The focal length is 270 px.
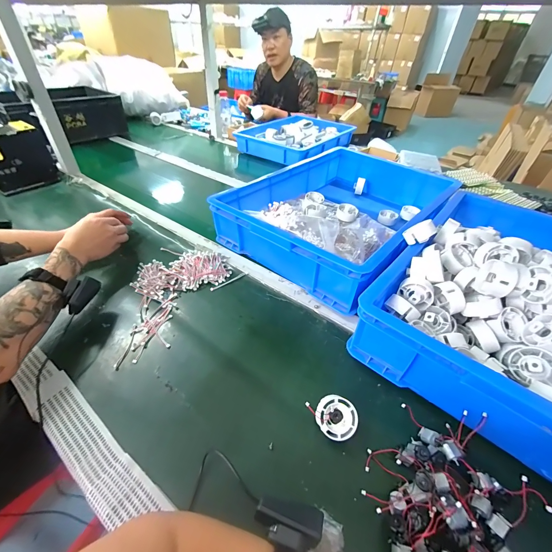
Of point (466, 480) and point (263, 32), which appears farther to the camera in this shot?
point (263, 32)

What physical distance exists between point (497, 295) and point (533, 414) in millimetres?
174

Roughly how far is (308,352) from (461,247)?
0.34 m

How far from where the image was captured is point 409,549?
11.10 inches

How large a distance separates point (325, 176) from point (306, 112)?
40.73 inches

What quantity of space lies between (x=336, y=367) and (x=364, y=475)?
0.493 ft

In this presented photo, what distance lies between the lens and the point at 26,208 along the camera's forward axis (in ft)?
2.87

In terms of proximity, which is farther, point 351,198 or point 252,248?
point 351,198

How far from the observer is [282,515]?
0.948ft

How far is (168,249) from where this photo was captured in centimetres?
68.9

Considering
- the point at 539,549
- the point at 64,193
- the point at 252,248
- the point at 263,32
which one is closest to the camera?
the point at 539,549

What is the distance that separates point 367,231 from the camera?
2.221 feet

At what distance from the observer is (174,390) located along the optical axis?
434 millimetres

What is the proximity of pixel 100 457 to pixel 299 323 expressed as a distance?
0.35m

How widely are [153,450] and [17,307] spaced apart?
0.29 meters

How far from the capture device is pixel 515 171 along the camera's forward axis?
179.2cm

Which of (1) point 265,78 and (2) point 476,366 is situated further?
(1) point 265,78

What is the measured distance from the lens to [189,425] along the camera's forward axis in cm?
40.3

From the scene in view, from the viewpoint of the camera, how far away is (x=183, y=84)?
2.16 meters

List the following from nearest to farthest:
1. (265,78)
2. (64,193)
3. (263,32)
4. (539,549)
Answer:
(539,549) → (64,193) → (263,32) → (265,78)

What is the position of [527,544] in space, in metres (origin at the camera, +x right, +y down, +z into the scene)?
(0.303, 0.325, 0.328)

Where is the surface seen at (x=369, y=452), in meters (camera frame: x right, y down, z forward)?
(0.127, 0.240, 0.370)

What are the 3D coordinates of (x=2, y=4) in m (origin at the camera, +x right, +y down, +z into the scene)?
(-0.707, -0.700, 0.702)
